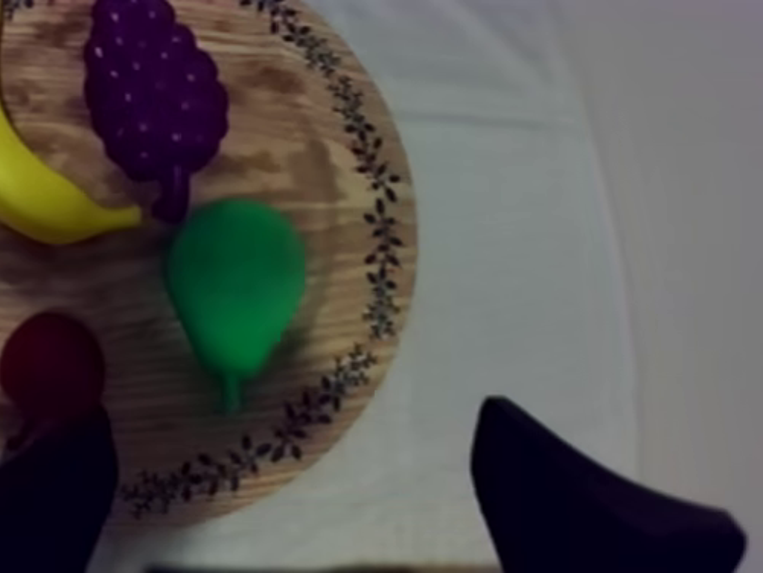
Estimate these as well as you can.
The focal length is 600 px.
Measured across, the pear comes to 60mm.
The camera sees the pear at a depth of 242mm.
